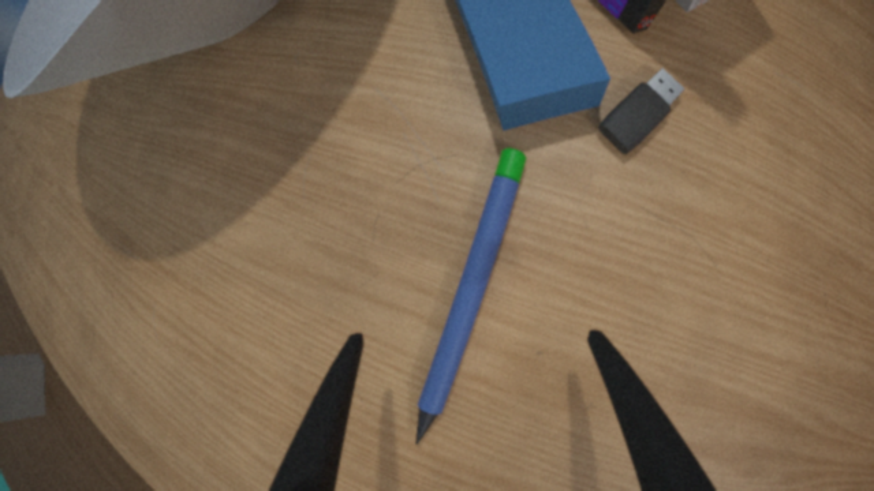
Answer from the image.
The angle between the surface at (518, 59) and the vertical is 90°.
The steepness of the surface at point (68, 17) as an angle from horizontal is 56°.
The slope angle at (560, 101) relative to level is 90°.
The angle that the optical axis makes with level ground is 77°.
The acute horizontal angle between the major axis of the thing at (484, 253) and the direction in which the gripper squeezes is 71°.
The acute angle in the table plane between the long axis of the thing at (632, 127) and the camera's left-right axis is 41°.
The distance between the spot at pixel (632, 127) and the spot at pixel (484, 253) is 7.0 cm.
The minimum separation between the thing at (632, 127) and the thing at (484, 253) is 3.0 cm.
